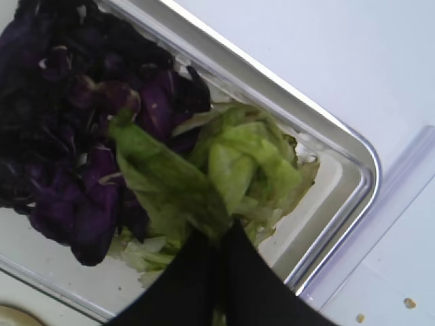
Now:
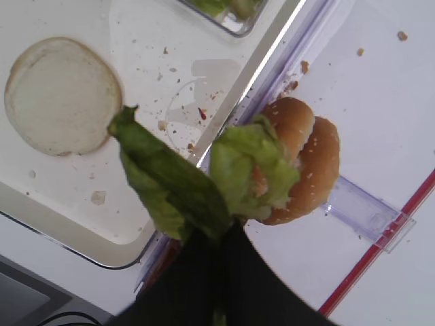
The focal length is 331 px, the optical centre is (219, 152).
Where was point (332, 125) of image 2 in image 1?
out of view
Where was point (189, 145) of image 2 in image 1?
out of view
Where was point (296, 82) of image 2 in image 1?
out of view
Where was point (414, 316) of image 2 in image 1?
out of view
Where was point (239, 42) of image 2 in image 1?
hidden
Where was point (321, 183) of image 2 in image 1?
out of view
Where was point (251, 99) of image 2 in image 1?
out of view
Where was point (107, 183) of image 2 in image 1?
out of view
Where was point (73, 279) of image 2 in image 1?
out of view
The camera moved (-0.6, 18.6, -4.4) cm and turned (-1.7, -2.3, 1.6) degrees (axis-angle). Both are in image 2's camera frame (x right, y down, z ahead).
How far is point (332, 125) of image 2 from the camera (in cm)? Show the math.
Match in image 1: out of view, so can't triangulate
Depth ≈ 22.8 cm
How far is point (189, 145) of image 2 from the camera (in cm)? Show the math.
Match in image 1: out of view, so can't triangulate
Depth ≈ 28.8 cm
